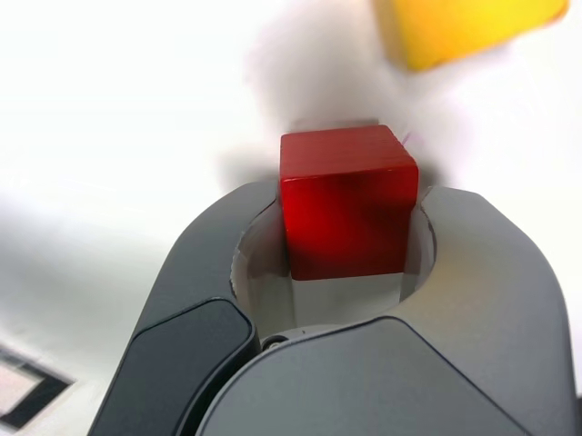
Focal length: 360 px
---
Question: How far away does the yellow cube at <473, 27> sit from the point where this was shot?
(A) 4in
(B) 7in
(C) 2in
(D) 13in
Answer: (A)

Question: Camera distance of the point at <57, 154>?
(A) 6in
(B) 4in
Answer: (A)

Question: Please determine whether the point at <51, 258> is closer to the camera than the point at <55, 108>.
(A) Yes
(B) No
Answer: (B)

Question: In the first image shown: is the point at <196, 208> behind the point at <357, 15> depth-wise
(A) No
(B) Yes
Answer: (B)

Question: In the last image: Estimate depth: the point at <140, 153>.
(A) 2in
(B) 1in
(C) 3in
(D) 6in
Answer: (D)

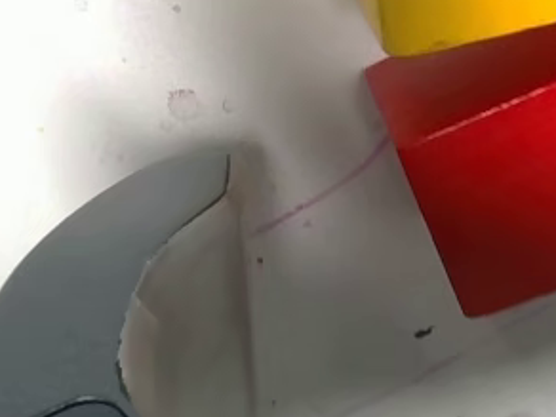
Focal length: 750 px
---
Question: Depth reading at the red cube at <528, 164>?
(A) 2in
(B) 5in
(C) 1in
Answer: (B)

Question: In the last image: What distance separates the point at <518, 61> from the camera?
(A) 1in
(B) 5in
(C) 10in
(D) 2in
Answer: (B)

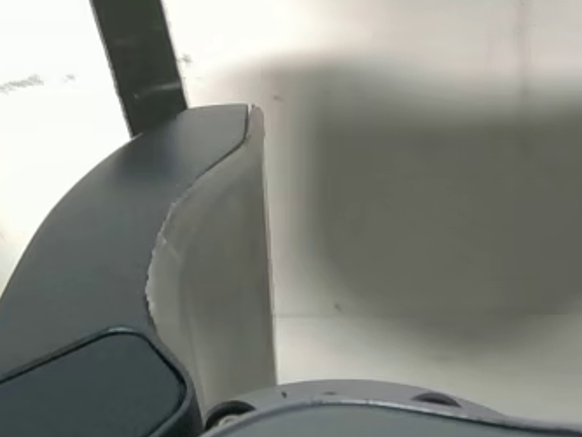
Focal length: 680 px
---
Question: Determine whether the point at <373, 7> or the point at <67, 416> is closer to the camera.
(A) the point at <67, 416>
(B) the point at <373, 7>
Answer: (A)

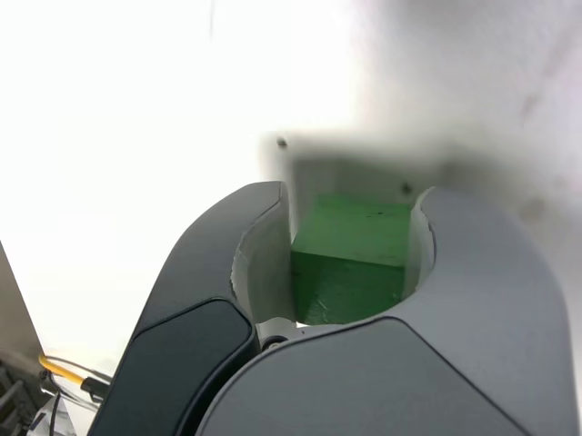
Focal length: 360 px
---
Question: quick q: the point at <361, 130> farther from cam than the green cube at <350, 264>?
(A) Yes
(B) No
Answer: (A)

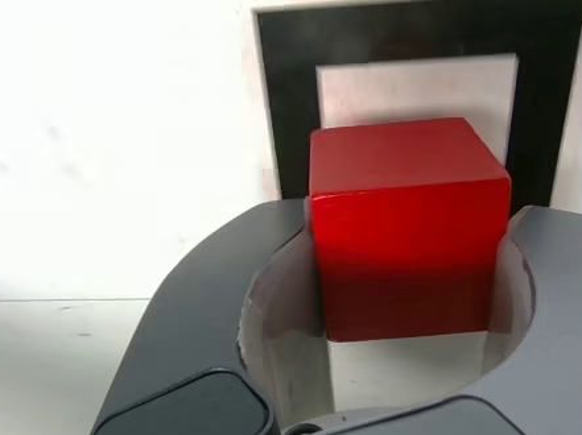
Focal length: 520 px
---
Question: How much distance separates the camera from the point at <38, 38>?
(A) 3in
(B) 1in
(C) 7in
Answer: (C)

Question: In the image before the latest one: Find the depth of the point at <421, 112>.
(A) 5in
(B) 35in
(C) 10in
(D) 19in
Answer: (A)

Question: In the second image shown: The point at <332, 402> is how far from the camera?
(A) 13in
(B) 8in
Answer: (B)

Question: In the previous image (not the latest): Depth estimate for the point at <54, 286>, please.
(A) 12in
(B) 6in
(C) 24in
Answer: (A)

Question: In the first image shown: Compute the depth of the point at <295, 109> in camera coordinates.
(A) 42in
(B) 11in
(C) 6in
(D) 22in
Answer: (C)

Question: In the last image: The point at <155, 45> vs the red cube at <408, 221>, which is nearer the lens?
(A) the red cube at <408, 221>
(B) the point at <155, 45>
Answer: (A)

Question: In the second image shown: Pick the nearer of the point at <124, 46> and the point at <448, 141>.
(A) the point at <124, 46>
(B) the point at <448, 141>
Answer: (B)

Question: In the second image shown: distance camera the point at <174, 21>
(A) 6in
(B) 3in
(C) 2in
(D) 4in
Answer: (A)

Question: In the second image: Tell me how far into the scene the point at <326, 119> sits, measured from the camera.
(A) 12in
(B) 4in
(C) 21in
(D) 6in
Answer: (D)

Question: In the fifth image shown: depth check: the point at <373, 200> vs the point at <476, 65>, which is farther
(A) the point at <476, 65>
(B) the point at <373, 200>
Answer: (A)

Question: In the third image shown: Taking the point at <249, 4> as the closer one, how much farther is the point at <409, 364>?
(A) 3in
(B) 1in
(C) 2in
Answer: (A)

